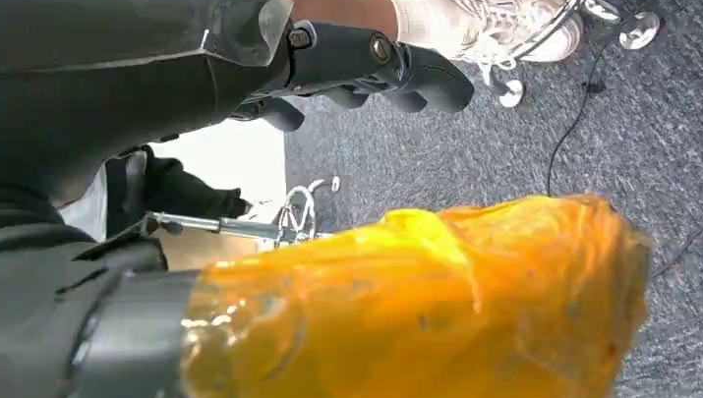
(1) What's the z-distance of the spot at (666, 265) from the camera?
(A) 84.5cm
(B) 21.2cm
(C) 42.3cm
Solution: C
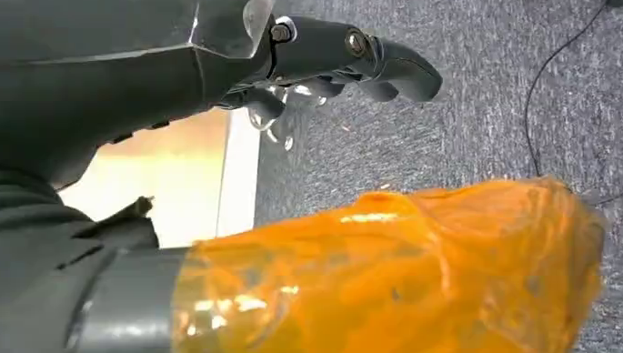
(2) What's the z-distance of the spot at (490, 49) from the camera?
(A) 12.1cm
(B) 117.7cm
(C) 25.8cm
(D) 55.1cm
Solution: D
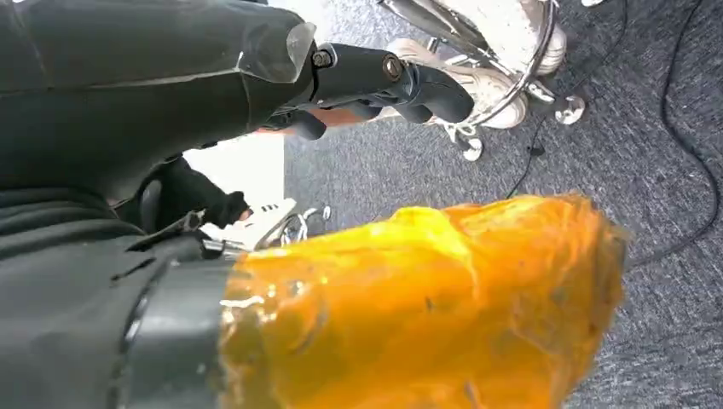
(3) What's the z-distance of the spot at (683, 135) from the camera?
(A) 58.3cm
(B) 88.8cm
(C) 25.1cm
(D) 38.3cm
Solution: D
